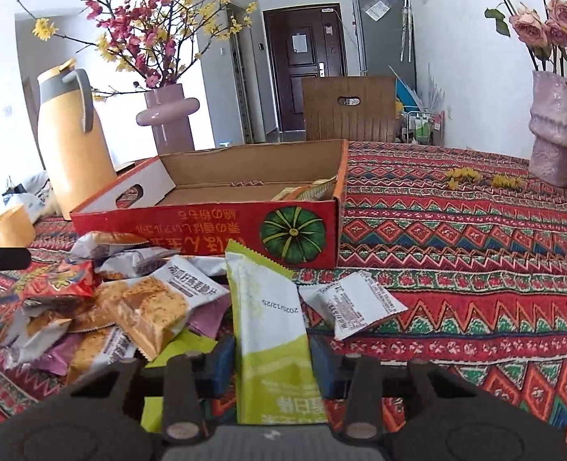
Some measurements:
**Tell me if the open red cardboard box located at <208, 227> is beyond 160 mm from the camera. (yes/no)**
yes

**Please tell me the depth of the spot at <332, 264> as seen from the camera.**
The depth is 275 mm.

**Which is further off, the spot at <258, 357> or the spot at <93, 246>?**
The spot at <93, 246> is the farther one.

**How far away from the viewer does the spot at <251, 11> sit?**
About 613 mm.

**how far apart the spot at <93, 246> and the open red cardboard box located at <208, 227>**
Around 123 mm, point to point.

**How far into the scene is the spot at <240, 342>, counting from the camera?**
Somewhere near 127 mm.

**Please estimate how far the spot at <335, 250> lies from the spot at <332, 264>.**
~15 mm

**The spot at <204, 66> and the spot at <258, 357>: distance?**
Best guess: 3199 mm.

